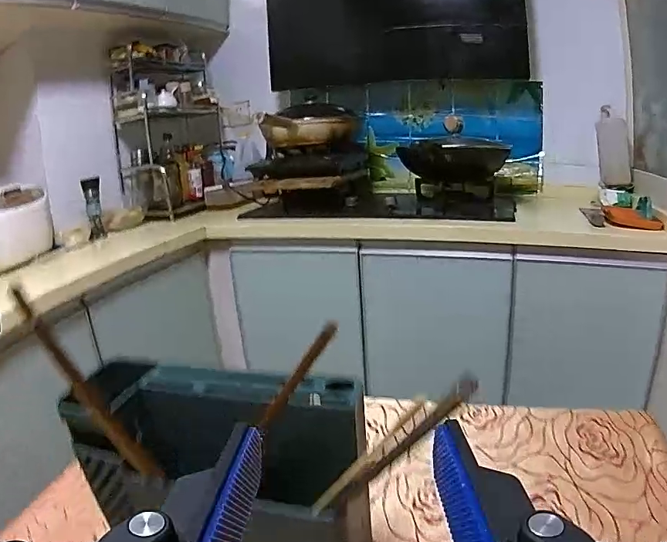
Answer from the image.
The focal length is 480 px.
Compare the depth of pixel <388, 343> and pixel <157, 65>. Which is farther? Reply in plain English.

Pixel <157, 65> is further away.

Please identify which of pixel <336, 132> and pixel <639, 304> is nearest the camera. Reply in plain English.

Pixel <639, 304> sits closer.

Distance of pixel <478, 238> from the lens in cm? Reply in plain English.

Close to 102.7 cm.

Say the depth of pixel <112, 167>. Use cm. Reply in plain English.

140.0 cm or so.

